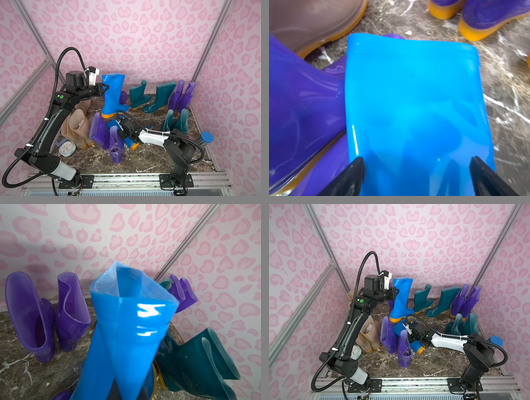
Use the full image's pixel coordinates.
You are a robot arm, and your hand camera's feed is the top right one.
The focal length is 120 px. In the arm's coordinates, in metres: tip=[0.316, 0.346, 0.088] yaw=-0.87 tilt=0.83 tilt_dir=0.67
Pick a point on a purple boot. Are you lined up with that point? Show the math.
Purple boot: pixel (280, 106)
Where the gripper would land if lowered straight down: (416, 162)
Offset right in the image ≈ -0.091 m
Offset up in the image ≈ 0.033 m
Image right, in the arm's axes = (cos(yaw), sin(yaw)) = (cos(-0.87), sin(-0.87)) = (0.645, -0.764)
Image up, in the arm's axes = (-sin(yaw), cos(yaw)) = (0.764, 0.645)
Move = offset right * image right + offset up * image up = -0.091 * (0.645, -0.764) + 0.033 * (0.764, 0.645) = (-0.033, 0.091) m
New position = tip + move = (0.316, 0.346) + (-0.033, 0.091) = (0.283, 0.437) m
Distance to move = sqrt((-0.033)^2 + 0.091^2) = 0.097 m
Lined up (within 0.02 m)? 0.097 >= 0.02, so no
